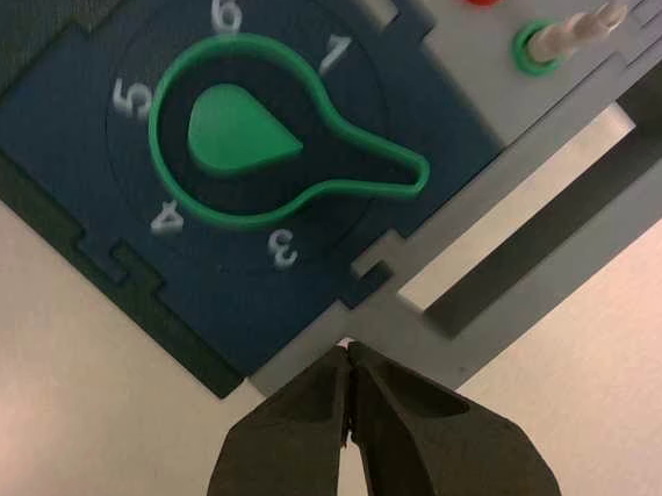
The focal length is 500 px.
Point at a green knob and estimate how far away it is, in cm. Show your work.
Position in the image: (259, 136)
Edges: (195, 102), (262, 166)
Size in the image = sqrt((262 - 195)^2 + (166 - 102)^2) = 93 px
True size: about 2.4 cm
Distance from the camera = focal length * true size / size in the image = 500 * 2.4 / 93 = 12.9 cm
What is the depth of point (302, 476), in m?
0.071
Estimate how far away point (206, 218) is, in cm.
13.7
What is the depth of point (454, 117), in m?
0.134
